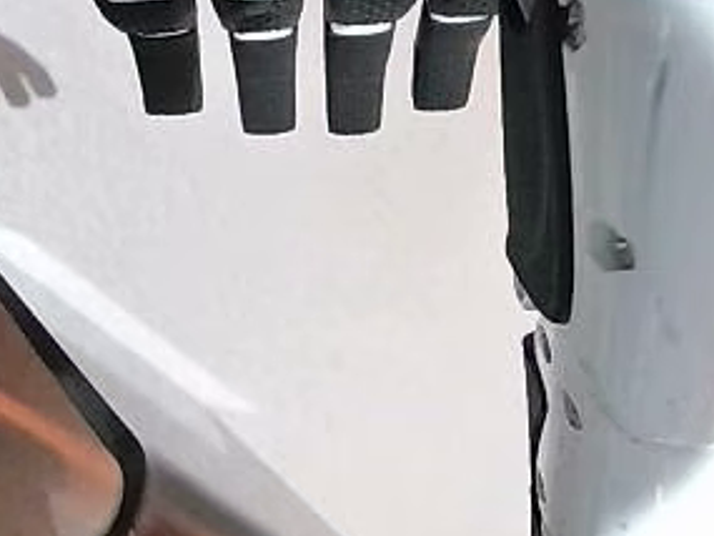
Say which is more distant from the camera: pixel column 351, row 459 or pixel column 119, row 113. pixel column 351, row 459
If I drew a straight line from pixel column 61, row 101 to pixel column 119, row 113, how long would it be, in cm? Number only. 4.6
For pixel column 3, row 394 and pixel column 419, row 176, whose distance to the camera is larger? pixel column 419, row 176
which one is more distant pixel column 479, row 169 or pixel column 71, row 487 pixel column 479, row 169
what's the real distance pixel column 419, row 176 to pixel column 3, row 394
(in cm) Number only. 43.6
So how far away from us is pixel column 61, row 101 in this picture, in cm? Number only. 57.4
